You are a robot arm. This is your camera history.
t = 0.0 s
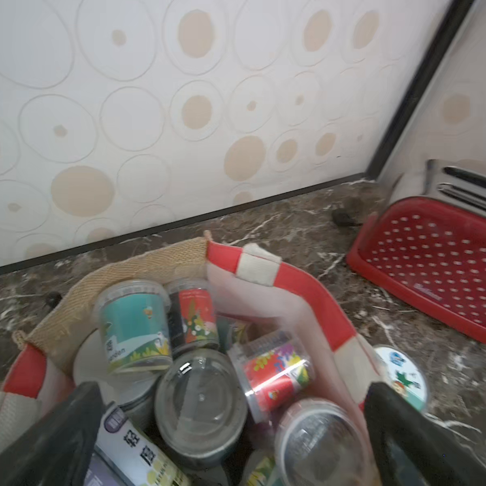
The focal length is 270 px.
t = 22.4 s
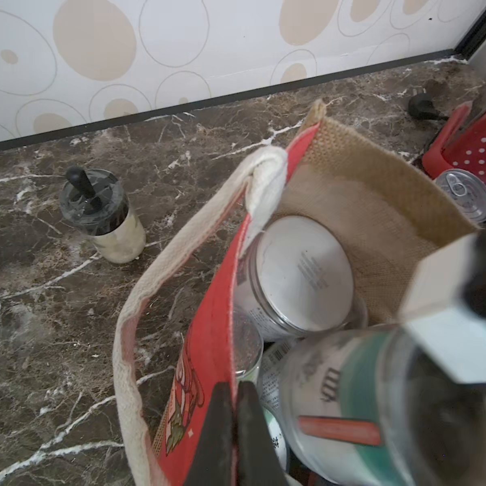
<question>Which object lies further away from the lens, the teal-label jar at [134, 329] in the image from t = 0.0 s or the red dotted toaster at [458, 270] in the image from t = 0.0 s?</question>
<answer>red dotted toaster</answer>
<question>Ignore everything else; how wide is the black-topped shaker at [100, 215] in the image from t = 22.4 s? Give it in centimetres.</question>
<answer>5.8</answer>
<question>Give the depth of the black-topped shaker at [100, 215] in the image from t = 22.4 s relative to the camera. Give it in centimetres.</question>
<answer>27.1</answer>
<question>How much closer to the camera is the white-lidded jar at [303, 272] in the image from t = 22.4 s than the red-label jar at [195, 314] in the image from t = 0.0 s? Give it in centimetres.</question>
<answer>8.2</answer>
